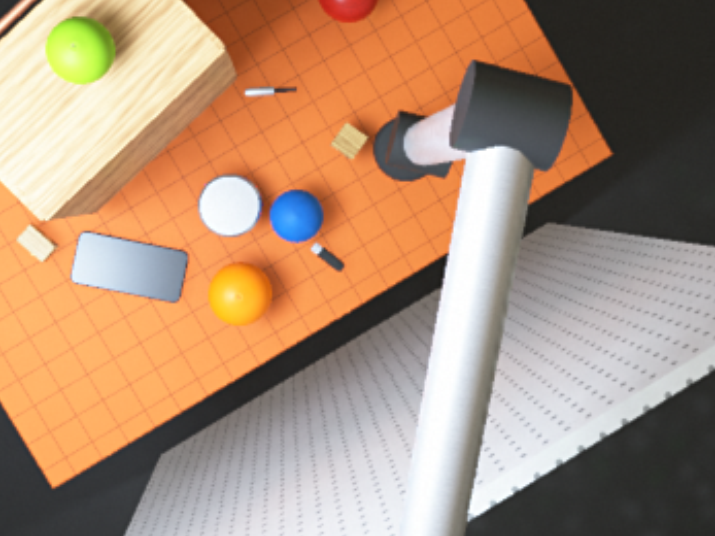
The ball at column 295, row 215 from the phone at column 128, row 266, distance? About 0.24 m.
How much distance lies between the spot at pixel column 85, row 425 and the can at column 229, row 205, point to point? About 0.36 m.
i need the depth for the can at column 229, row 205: About 1.38 m.
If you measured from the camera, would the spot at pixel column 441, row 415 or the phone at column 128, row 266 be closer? The spot at pixel column 441, row 415.
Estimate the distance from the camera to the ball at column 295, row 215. About 1.35 m.
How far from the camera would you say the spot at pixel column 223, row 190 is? About 1.38 m.
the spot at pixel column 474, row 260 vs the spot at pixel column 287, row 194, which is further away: The spot at pixel column 287, row 194.
